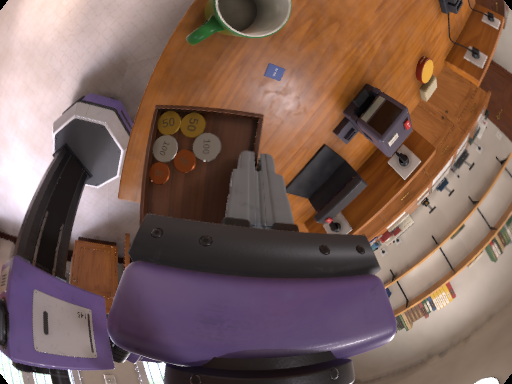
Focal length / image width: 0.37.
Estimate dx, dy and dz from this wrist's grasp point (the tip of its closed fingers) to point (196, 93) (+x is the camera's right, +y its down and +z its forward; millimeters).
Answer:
(-90, -131, 101)

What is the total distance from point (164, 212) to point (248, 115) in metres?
0.114

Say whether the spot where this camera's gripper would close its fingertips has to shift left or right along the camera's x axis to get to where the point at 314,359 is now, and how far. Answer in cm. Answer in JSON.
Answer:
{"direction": "right", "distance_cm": 1.6}

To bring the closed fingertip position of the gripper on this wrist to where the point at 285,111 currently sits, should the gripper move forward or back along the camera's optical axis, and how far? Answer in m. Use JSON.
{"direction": "forward", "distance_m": 0.181}

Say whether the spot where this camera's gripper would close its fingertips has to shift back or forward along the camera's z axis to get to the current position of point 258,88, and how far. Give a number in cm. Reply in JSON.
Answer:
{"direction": "forward", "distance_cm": 13.0}

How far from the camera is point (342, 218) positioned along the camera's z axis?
0.595 m

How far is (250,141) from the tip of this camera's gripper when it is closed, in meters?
0.025

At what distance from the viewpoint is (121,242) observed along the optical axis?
5.165 ft

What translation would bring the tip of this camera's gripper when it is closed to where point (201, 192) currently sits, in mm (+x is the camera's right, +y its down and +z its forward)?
(-46, 20, 8)

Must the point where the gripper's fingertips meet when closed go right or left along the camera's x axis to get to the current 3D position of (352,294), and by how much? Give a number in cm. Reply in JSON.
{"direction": "right", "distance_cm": 3.3}

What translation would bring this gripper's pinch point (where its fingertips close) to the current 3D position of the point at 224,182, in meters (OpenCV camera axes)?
(-0.026, 0.012, 0.008)

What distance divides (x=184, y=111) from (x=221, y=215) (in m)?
0.099

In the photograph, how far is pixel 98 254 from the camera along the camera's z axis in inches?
50.86

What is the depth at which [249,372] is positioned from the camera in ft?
0.091

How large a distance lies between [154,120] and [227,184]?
0.293 feet

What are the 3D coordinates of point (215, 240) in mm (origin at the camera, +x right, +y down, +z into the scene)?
(-14, 16, 61)

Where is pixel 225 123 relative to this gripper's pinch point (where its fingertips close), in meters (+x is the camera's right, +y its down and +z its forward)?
(-0.025, -0.040, 0.005)

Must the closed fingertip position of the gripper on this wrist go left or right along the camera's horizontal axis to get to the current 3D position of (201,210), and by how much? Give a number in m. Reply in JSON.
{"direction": "left", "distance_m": 0.046}

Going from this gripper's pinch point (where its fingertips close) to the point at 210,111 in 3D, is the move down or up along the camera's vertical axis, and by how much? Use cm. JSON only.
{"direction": "up", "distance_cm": 4.9}

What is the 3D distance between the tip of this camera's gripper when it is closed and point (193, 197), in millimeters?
59
